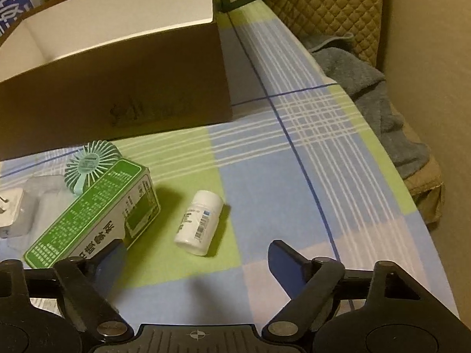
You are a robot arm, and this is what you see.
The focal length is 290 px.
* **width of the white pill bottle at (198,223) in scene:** 27 mm
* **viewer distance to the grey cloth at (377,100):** 567 mm
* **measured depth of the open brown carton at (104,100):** 273 mm
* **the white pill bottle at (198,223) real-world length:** 51 mm
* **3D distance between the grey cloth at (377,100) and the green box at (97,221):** 647 mm
